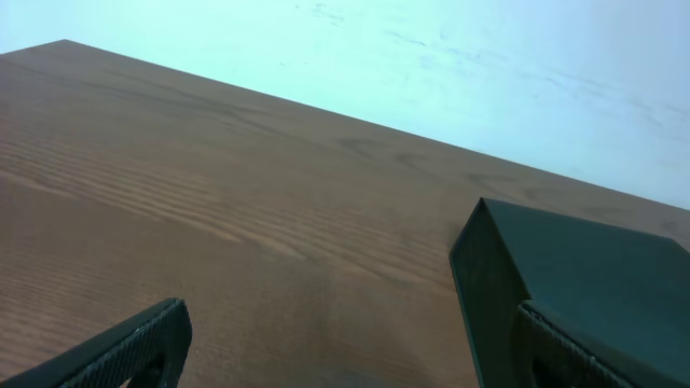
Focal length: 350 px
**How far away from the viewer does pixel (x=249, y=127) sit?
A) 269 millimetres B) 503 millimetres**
B

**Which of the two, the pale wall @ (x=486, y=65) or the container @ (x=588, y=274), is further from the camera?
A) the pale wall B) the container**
A

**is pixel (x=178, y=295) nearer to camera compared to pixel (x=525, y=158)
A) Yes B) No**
A

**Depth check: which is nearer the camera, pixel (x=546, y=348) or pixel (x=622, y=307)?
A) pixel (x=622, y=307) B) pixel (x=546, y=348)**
B

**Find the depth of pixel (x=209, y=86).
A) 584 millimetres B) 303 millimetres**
A

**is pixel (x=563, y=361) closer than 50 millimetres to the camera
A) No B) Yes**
A

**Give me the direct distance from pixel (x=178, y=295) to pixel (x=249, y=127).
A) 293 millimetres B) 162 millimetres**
A

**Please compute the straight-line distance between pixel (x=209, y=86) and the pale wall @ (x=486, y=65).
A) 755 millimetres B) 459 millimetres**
B

